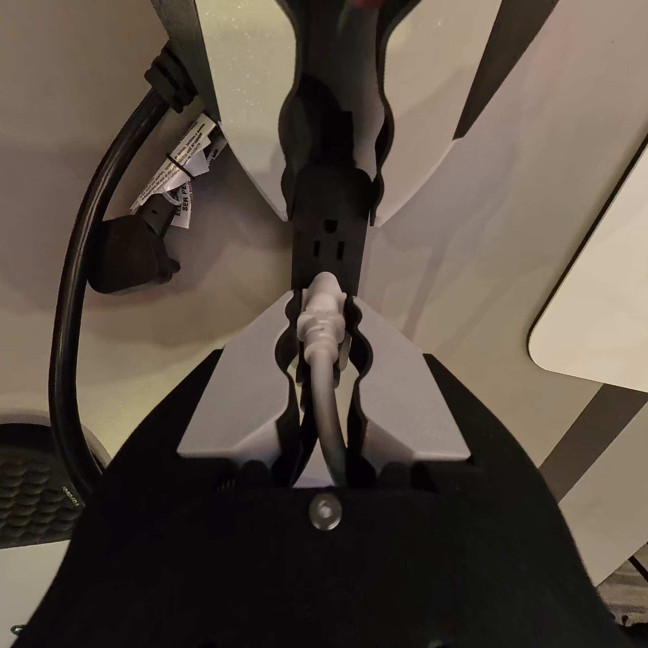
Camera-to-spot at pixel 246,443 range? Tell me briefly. Its depth is about 6.5 cm.
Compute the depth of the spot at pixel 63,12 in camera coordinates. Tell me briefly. Close to 12.4 cm.
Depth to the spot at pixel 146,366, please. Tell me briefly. Somewhere near 20.0 cm.
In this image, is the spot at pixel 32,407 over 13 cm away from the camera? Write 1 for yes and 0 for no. 1
